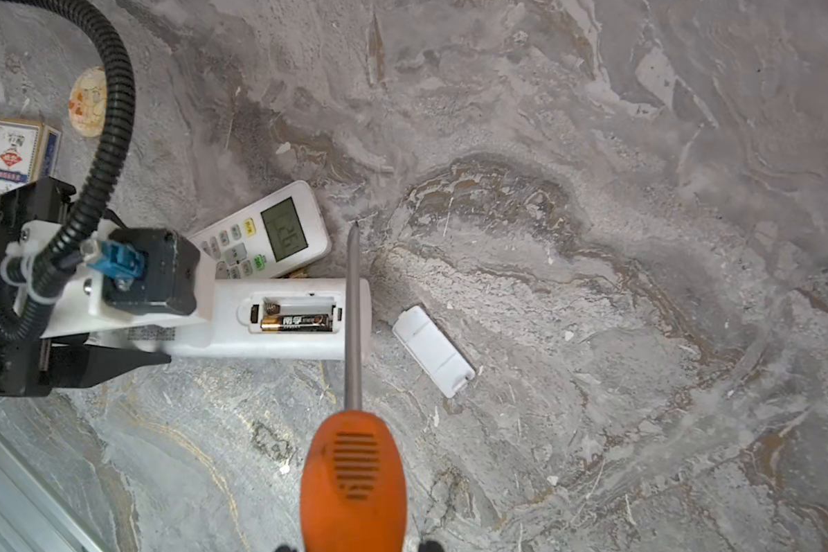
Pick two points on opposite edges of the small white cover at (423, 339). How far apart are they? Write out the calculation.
Physical size ≈ 6.2 cm
Edges: (402, 313), (463, 386)
Size in pixels = √((463 − 402)² + (386 − 313)²) = 95 px
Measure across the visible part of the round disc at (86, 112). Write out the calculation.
Physical size ≈ 5.8 cm
Edges: (84, 137), (90, 68)
Size in pixels = √((90 − 84)² + (137 − 68)²) = 69 px
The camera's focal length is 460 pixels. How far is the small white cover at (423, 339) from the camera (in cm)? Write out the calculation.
Depth = focal length × physical size / size in pixels = 460 × 6.2 / 95 = 30.0 cm
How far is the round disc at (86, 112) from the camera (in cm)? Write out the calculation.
Depth = focal length × physical size / size in pixels = 460 × 5.8 / 69 = 38.7 cm
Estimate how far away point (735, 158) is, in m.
0.28
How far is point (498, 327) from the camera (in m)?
0.31
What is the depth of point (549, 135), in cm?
30.6
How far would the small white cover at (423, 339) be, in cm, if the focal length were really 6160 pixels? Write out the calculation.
Depth = focal length × physical size / size in pixels = 6160 × 6.2 / 95 = 402.0 cm
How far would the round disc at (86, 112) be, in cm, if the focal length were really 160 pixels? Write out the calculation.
Depth = focal length × physical size / size in pixels = 160 × 5.8 / 69 = 13.4 cm
